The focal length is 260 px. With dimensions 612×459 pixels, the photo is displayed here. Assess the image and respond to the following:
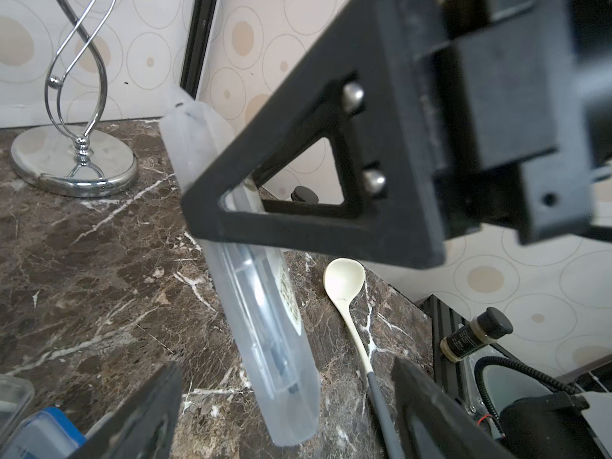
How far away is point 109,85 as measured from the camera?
462mm

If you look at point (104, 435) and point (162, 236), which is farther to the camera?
point (162, 236)

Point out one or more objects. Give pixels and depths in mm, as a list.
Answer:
- case [259,310]: 100 mm

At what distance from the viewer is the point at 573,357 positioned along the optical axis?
530 mm

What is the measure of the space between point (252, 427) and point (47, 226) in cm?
30.7

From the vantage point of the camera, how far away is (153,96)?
552 millimetres

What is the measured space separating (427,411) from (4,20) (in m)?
0.580

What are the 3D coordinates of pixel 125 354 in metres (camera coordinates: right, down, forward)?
(-0.172, 0.111, 0.229)

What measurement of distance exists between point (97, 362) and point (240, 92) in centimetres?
54.7

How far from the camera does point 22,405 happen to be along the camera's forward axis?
0.557ft

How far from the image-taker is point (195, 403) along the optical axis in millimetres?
232

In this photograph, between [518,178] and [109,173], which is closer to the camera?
[518,178]

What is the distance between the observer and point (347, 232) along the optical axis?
7.3 cm

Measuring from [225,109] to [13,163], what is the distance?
0.408m

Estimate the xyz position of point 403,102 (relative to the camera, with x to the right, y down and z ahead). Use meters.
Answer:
(0.021, -0.026, 0.058)

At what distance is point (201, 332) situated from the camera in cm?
28.0

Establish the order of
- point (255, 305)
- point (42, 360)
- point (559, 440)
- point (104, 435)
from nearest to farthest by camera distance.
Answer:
point (104, 435)
point (255, 305)
point (42, 360)
point (559, 440)

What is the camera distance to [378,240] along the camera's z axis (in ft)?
0.228
